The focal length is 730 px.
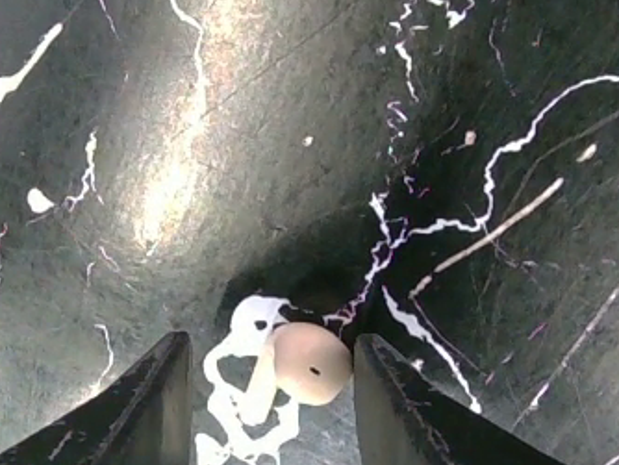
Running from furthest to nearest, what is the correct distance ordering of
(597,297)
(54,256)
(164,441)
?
(54,256) → (597,297) → (164,441)

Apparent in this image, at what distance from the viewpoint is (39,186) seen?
15.8cm

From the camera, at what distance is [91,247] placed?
0.160m

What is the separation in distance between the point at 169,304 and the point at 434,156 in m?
0.066

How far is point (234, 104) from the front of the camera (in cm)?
14.2

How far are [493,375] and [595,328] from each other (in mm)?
22

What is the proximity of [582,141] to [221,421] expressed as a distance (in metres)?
0.098

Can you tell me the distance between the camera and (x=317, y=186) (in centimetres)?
14.3

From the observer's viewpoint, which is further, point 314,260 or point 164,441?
point 314,260

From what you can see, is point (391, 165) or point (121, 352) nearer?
point (391, 165)

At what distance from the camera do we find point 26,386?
0.584ft

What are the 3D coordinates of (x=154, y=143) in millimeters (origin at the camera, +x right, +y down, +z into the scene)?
(-32, -18, 148)

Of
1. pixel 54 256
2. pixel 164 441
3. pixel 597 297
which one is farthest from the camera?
pixel 54 256

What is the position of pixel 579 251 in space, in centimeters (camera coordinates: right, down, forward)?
(4.9, 0.3, 13.5)

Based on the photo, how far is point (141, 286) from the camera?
0.160 meters

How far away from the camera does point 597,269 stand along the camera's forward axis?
0.445 feet

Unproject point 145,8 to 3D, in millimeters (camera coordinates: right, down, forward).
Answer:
(-32, -43, 140)

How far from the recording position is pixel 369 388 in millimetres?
123

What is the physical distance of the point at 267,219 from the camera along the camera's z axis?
0.148 meters

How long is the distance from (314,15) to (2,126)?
0.240ft

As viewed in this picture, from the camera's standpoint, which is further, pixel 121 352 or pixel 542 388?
pixel 121 352

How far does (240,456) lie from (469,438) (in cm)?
9.1

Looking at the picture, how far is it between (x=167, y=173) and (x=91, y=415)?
6.4cm
